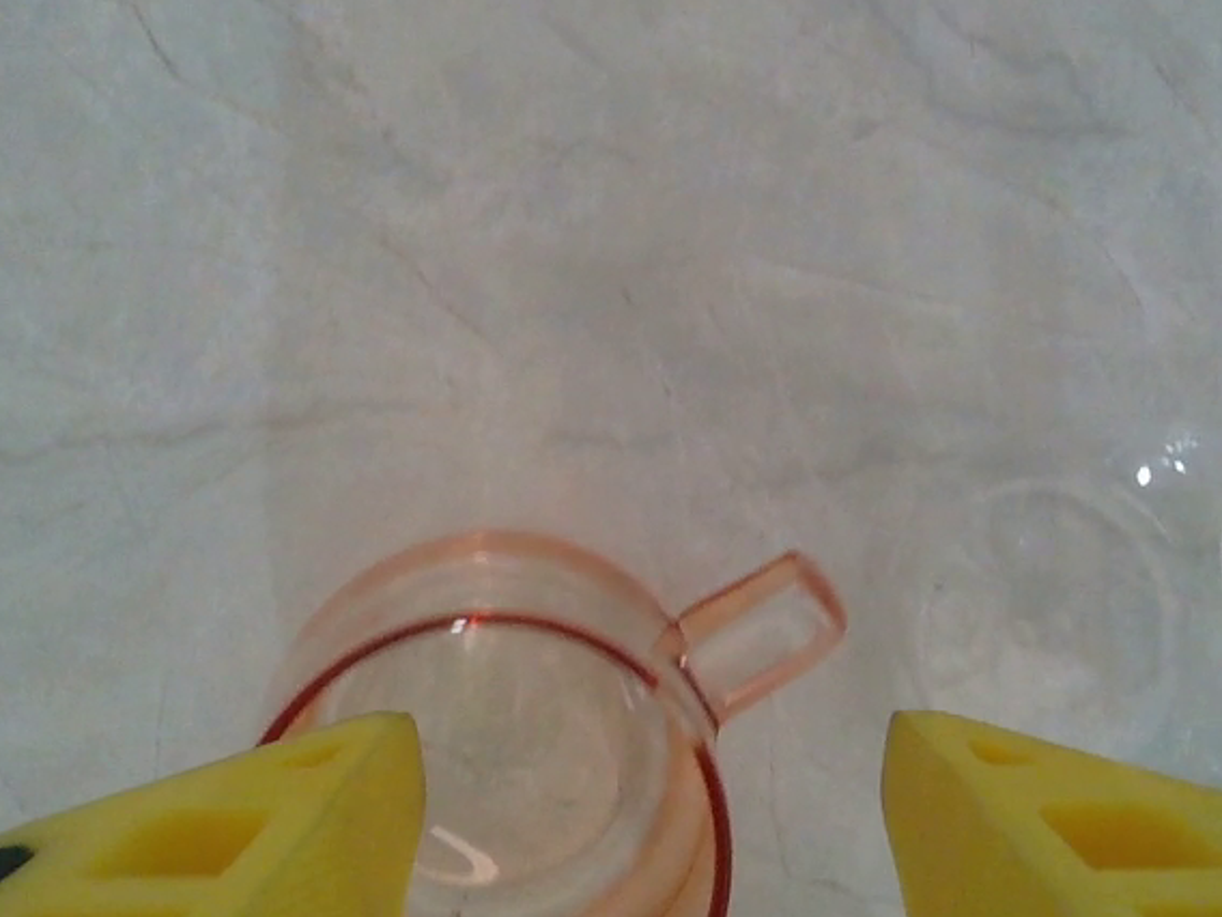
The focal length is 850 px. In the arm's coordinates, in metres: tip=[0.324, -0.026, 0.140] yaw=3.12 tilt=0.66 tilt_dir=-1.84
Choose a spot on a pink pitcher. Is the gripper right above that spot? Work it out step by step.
Pink pitcher: pixel (508, 726)
Going straight down, the gripper lands at: (555, 667)
Error right in the image ≈ -0.012 m
Error up in the image ≈ -0.014 m
Image right, in the arm's axes = (cos(yaw), sin(yaw)) = (cos(3.12), sin(3.12)) = (-1.000, 0.022)
Image up, in the arm's axes = (-sin(yaw), cos(yaw)) = (-0.022, -1.000)
Move = error right * image right + error up * image up = -0.012 * (-1.000, 0.022) + (-0.014) * (-0.022, -1.000) = (0.012, 0.014) m
New position = tip + move = (0.324, -0.026) + (0.012, 0.014) = (0.336, -0.012) m
Distance to move = sqrt(0.012^2 + 0.014^2) = 0.018 m
Lined up (within 0.02 m)? 0.018 < 0.02, so yes
